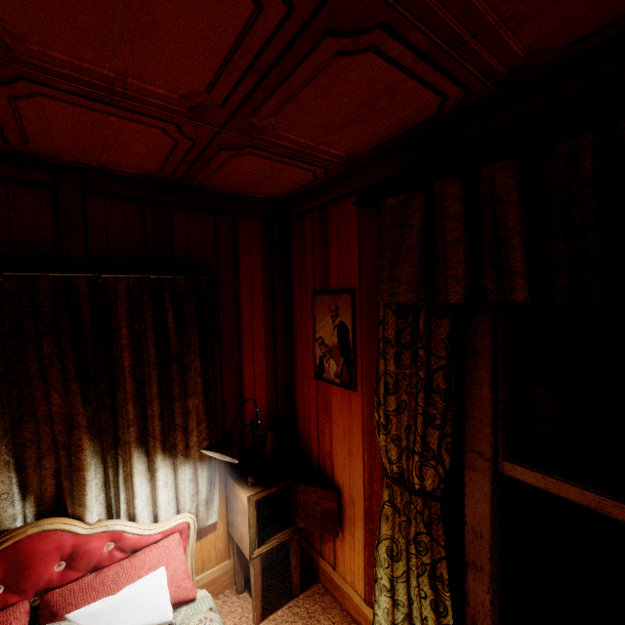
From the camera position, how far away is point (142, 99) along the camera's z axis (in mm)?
1166

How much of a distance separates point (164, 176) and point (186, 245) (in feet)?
1.44

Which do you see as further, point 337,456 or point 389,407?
point 337,456

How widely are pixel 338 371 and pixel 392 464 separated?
673mm

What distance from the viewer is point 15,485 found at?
5.19 feet

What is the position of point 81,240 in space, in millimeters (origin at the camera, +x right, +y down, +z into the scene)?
(-1314, -408, 1778)

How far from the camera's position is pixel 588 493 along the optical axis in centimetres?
109

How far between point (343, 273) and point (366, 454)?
114 centimetres

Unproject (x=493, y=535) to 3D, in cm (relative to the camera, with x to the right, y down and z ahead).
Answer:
(77, 95, 133)

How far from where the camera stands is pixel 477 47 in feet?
3.16

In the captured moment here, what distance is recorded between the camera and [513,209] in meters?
1.04

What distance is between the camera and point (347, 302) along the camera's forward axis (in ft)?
6.54

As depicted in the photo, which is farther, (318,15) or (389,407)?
(389,407)

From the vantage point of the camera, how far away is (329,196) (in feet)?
6.86

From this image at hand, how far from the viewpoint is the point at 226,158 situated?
1.67 meters

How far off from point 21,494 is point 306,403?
168cm

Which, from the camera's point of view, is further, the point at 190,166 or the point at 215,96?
the point at 190,166

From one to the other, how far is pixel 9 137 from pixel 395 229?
1.79m

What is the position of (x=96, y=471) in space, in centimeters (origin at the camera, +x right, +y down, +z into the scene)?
(-120, 88, 174)

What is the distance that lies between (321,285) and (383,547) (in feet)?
5.09

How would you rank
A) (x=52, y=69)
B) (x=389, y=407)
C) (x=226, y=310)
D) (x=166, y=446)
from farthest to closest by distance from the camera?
(x=226, y=310) > (x=166, y=446) > (x=389, y=407) > (x=52, y=69)

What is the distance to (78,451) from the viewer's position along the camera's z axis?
5.43 ft

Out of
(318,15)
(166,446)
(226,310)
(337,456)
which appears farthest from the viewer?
(226,310)
